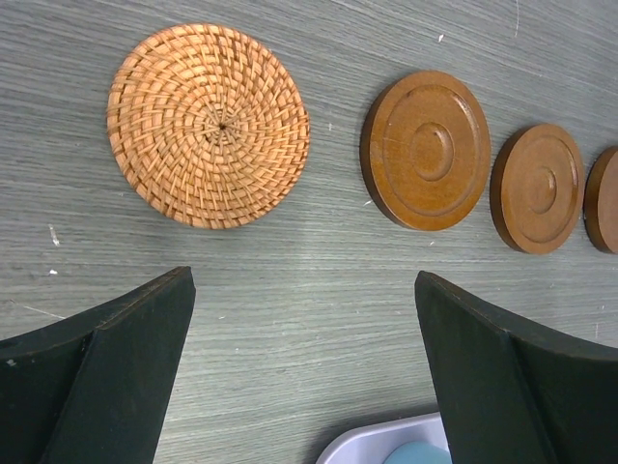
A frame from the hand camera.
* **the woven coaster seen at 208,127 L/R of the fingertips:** Left
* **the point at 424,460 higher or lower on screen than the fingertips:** Lower
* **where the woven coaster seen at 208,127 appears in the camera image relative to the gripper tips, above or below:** Above
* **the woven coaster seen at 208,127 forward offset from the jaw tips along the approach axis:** 87 millimeters
